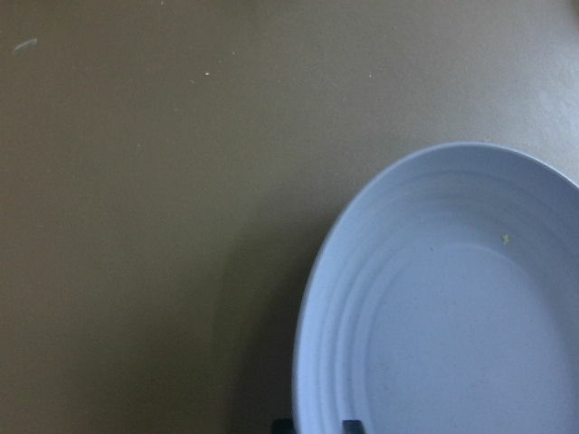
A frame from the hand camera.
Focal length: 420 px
distance from camera to the point at (493, 168): 0.209 m
foreground pick, the point at (35, 353) vs the point at (405, 266): the point at (35, 353)
range to the point at (446, 76): 0.262 m
the point at (403, 127) distance from viewpoint: 0.240 m
